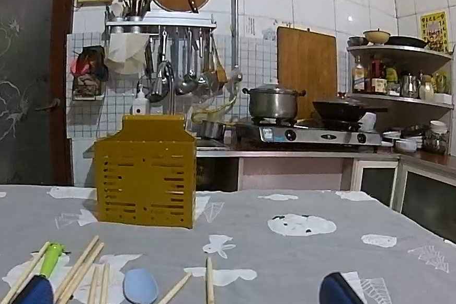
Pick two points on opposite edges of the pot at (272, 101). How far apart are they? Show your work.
Actual span: about 16.5 cm
Edge pixels: (272, 118), (274, 83)
Apparent span = sqrt((274 - 272)^2 + (118 - 83)^2) = 35 px
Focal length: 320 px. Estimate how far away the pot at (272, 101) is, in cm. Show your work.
Distance from the camera = focal length * actual span / apparent span = 320 * 16.5 / 35 = 150.9 cm
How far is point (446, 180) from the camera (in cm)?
109.0
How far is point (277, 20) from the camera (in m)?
1.731
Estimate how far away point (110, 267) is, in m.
0.354
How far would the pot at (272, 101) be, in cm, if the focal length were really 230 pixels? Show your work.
Distance from the camera = focal length * actual span / apparent span = 230 * 16.5 / 35 = 108.4 cm
